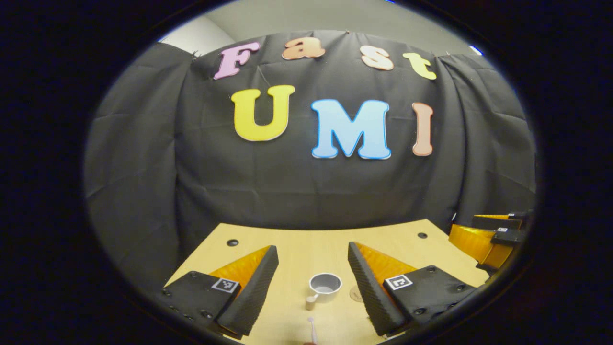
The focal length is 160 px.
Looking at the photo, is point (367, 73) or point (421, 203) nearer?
point (367, 73)

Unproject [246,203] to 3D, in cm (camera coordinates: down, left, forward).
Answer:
(16.8, 30.0, 70.9)

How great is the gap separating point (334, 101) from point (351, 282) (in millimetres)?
771

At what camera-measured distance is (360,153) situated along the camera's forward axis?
2.014ft

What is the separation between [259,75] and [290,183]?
60.0 cm

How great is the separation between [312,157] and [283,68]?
1.656ft

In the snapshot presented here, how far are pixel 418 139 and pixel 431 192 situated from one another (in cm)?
37.5

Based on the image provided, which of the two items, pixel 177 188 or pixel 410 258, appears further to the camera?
pixel 177 188

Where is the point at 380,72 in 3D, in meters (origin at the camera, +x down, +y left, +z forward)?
(-0.529, -0.342, 0.484)

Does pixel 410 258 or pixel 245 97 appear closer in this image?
pixel 410 258

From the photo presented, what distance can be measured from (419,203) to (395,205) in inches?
7.03

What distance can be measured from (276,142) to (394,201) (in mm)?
663

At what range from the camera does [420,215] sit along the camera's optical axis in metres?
0.698

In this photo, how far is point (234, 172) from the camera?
668 mm

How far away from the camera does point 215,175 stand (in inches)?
26.65

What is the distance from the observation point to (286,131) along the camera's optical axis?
2.014 ft

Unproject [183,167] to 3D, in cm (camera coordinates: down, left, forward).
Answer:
(-4.4, 71.8, 67.2)

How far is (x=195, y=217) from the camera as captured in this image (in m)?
0.764

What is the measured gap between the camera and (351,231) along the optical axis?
26.52 inches

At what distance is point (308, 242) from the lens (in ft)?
2.006

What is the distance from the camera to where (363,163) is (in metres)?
0.636
